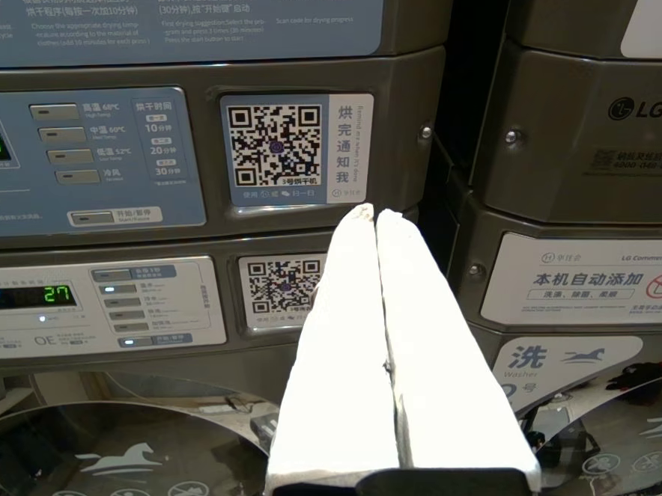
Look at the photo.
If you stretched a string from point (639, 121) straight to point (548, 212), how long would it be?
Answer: ~9 centimeters
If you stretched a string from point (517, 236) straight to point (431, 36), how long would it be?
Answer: ~18 centimeters
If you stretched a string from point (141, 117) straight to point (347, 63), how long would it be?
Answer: ~13 centimeters
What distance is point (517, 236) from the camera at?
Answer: ~41 centimeters
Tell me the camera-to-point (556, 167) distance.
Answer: ~37 centimeters
